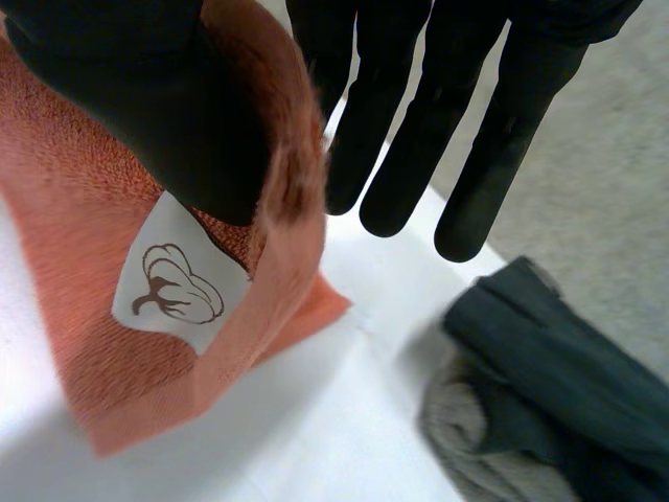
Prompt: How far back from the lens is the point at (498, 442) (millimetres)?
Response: 265 mm

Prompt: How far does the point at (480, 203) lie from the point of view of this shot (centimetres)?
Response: 12 cm

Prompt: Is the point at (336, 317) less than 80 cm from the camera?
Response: yes

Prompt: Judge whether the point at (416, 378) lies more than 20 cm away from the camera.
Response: yes

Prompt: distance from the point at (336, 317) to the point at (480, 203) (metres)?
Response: 0.22 m

